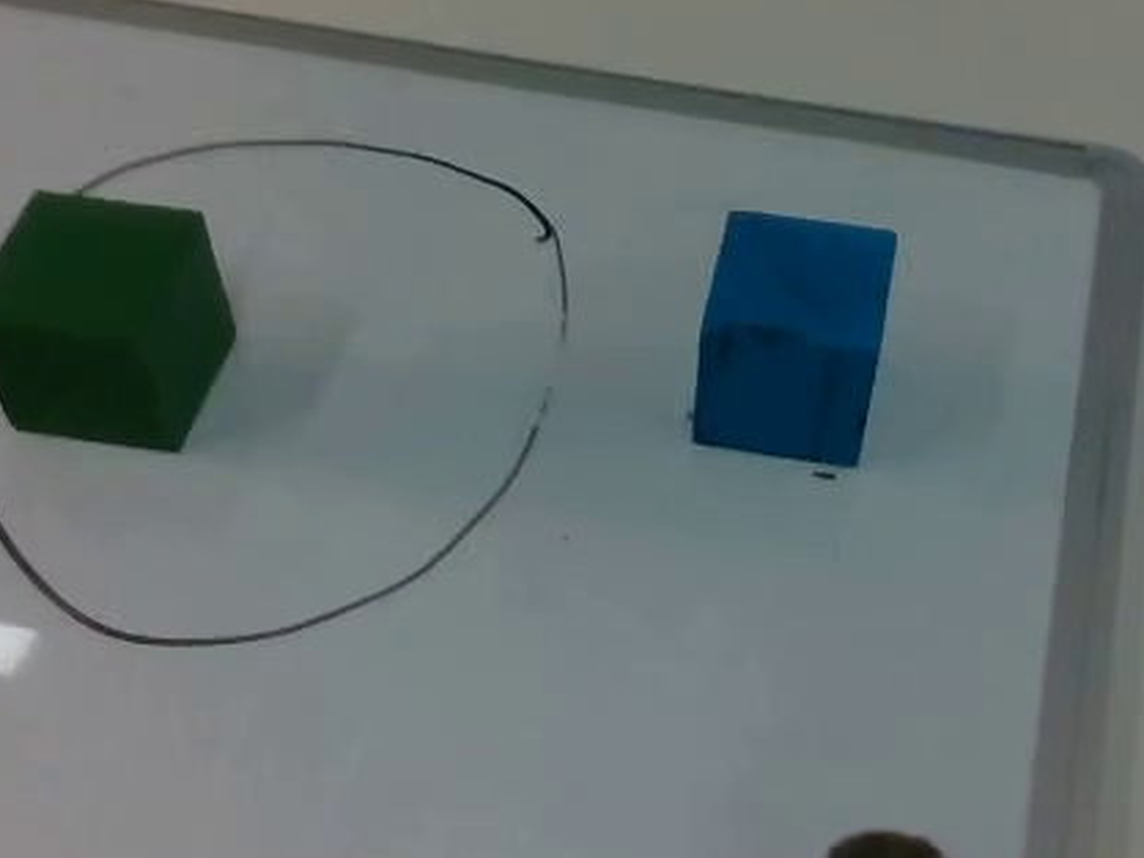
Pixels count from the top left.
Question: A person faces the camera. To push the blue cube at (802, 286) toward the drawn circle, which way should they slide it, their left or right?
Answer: right

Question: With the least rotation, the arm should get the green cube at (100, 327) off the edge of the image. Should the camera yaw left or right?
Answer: right

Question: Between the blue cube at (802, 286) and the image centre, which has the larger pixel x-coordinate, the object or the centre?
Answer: the object

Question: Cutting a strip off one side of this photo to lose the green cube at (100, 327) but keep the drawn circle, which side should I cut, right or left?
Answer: left

